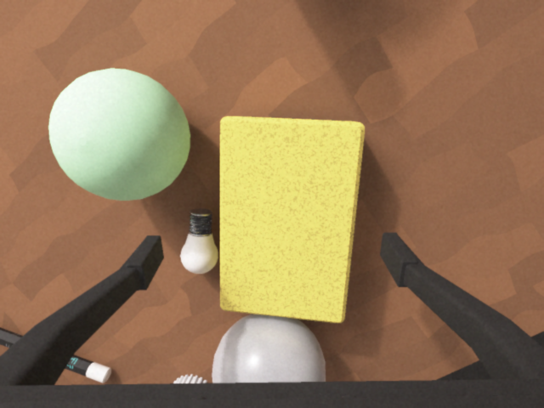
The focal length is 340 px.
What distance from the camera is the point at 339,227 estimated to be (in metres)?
0.172

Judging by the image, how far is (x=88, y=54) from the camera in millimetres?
204

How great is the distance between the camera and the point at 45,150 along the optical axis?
223mm

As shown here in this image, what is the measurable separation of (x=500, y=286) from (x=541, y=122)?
97mm

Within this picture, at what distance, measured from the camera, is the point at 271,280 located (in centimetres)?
18.5

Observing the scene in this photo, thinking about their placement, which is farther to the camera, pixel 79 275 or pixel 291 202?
pixel 79 275

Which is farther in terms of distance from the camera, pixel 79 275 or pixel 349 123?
pixel 79 275

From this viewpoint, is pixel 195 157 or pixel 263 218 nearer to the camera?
pixel 263 218

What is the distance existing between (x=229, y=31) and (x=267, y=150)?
7.7 cm

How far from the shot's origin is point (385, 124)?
19.2 centimetres

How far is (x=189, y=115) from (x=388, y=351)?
19.9cm

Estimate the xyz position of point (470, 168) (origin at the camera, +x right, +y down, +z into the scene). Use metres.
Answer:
(0.112, -0.020, 0.192)

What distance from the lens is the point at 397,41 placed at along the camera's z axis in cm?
18.1

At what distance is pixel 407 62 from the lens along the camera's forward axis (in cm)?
18.3

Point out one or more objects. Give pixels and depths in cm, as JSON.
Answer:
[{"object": "pencil", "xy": [74, 365], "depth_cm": 25.3}, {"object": "bulb", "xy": [200, 243], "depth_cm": 20.4}, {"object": "ball", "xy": [269, 352], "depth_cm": 17.7}, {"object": "sponge", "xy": [288, 215], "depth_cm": 17.4}]

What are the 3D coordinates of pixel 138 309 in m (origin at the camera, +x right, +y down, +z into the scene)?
(-0.096, 0.076, 0.245)

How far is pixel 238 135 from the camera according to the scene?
0.168 metres

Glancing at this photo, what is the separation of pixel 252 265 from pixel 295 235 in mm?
29
